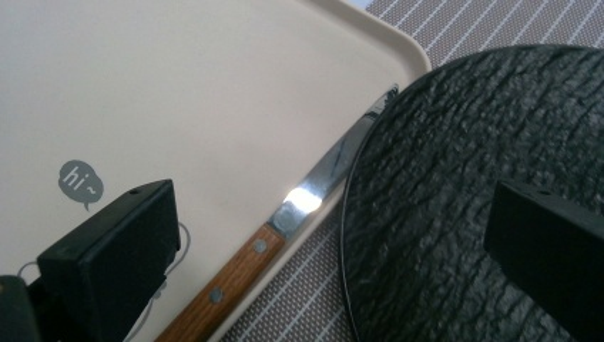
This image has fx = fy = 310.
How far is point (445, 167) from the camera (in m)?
0.146
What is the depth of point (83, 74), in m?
0.196
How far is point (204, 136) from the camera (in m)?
0.175
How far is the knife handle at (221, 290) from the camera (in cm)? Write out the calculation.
Real size ~ 1.5 cm
Endpoints: (210, 280), (237, 304)
Apparent size = sqrt((237 - 210)**2 + (304 - 280)**2) = 36 px
Depth = focal length * real size / apparent size = 310 * 1.5 / 36 = 12.9 cm
